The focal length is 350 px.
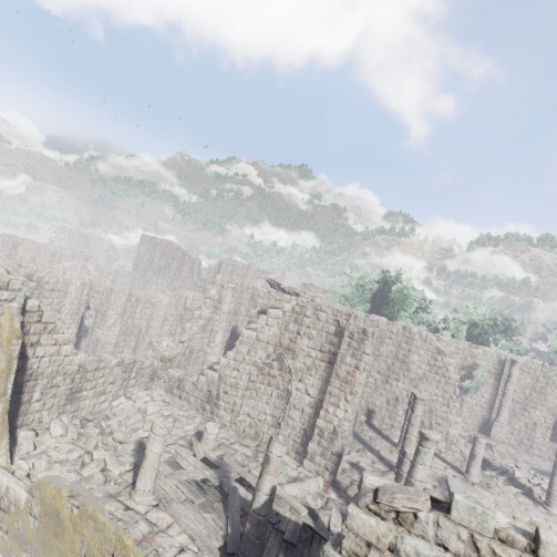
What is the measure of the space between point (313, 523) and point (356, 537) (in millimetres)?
6593

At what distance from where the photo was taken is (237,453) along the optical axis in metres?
15.1

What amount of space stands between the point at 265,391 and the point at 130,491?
7.44m

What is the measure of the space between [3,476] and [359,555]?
8885 millimetres

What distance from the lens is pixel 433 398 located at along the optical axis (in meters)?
23.6

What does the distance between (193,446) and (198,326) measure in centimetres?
831

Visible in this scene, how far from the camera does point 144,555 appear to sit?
7262 millimetres

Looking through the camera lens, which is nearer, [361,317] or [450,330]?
[361,317]

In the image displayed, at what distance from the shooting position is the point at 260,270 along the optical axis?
2161 inches

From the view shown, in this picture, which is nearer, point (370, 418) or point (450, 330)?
point (370, 418)

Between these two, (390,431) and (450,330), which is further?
(450,330)

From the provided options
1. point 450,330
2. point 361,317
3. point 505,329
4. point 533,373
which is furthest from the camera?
point 505,329

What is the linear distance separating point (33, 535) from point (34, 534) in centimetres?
5

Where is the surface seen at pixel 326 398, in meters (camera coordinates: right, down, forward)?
(1.97, 5.14, 15.60)

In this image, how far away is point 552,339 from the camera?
242ft

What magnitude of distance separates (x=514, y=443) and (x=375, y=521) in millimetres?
31020

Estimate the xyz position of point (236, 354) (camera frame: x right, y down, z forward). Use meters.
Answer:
(-2.15, 3.80, 17.54)

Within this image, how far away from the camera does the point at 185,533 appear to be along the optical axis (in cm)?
987

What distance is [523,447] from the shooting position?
1182 inches

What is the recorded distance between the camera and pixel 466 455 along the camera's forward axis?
74.6 feet

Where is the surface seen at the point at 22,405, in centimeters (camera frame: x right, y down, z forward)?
(-885, 442, 1167)

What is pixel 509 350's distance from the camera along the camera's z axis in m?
32.8

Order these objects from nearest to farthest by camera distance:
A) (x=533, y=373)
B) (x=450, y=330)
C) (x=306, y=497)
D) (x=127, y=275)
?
(x=306, y=497)
(x=533, y=373)
(x=450, y=330)
(x=127, y=275)
